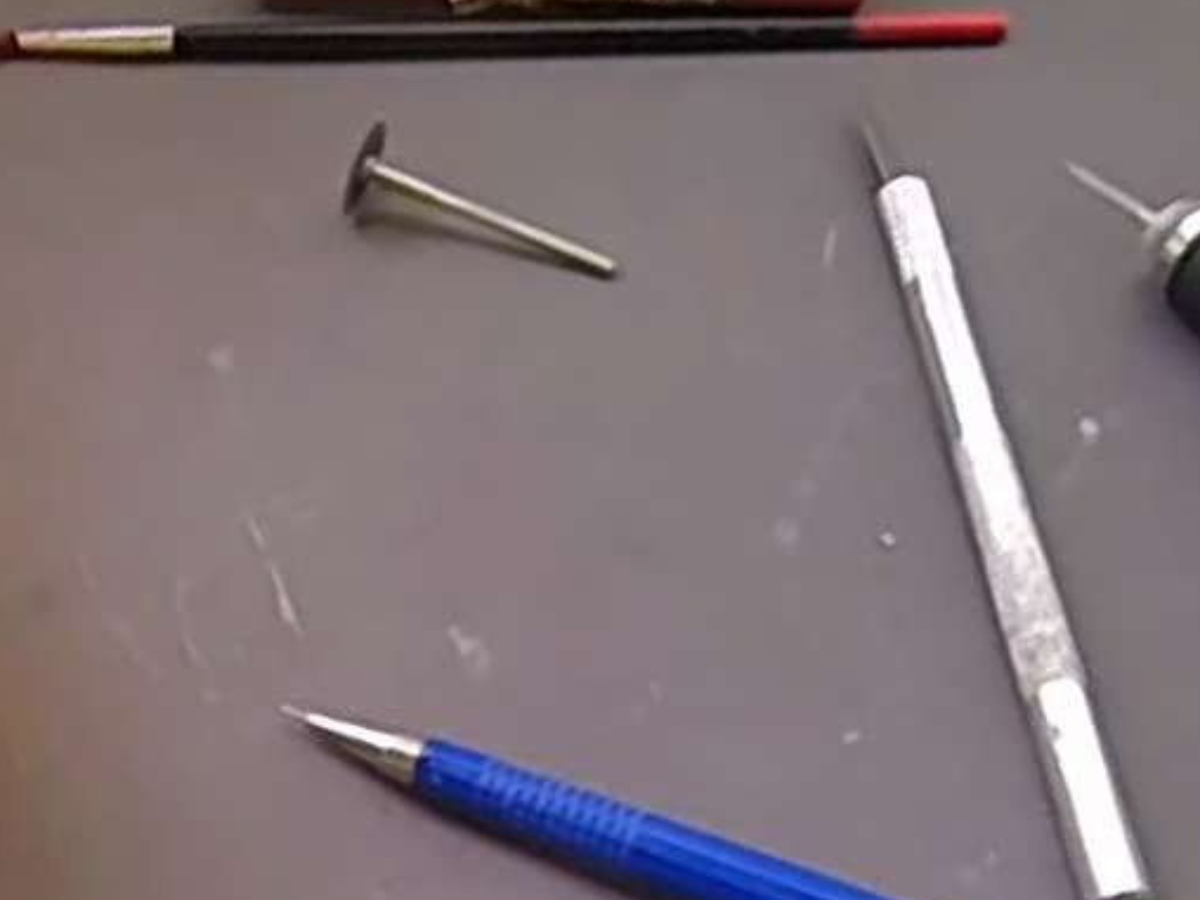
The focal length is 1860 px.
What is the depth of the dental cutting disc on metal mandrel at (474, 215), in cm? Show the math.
Edges: (342, 194), (619, 265)
Physical span ~ 4.5 cm
Span in pixels = sqrt((619 - 342)**2 + (265 - 194)**2) = 286 px
Distance = focal length * physical span / span in pixels = 1860 * 4.5 / 286 = 29.3 cm
